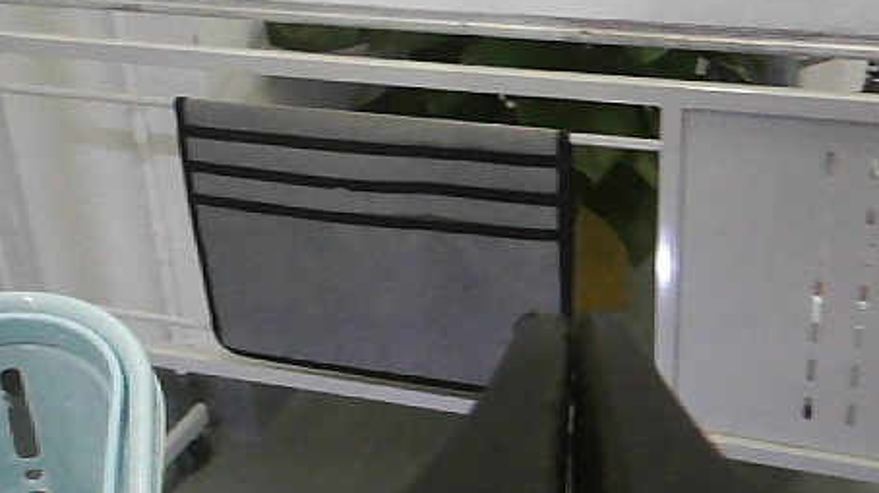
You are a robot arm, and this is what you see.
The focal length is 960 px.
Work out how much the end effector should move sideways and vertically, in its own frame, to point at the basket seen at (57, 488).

left 204 millimeters / down 197 millimeters

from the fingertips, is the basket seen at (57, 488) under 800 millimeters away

yes

